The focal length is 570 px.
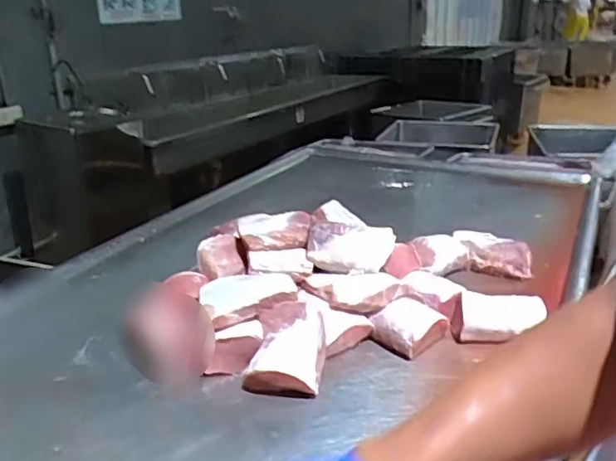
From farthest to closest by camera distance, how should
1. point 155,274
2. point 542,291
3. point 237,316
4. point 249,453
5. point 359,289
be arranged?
point 155,274, point 542,291, point 359,289, point 237,316, point 249,453

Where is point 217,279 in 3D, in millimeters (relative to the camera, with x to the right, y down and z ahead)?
(-176, 94, 1112)

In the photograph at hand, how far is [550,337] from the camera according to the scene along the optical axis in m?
0.402

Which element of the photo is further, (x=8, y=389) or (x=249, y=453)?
(x=8, y=389)

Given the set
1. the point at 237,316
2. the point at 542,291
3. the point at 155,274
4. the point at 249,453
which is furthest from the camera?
the point at 155,274

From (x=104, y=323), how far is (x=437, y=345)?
84.2 cm

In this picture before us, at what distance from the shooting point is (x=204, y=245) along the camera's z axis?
1171mm

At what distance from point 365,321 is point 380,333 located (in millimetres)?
36

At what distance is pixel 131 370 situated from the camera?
1.033m

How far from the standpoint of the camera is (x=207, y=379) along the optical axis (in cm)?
100.0

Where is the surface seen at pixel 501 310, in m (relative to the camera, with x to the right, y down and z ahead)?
(0.384, 0.159, 1.143)

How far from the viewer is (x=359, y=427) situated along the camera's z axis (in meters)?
0.871

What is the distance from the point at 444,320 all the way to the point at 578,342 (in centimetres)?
66.5

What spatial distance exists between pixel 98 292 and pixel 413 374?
842 millimetres

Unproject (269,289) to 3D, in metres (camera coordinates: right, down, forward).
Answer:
(-0.074, 0.114, 1.100)

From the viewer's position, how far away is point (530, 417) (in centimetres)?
36.6

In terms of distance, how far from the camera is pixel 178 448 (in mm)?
851

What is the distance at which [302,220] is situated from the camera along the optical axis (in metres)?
1.265

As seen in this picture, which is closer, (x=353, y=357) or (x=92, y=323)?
(x=353, y=357)

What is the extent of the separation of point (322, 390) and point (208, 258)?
0.375 meters

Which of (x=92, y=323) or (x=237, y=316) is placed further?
(x=92, y=323)

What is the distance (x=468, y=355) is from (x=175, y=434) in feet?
1.788

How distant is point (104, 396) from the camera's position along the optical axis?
950 millimetres
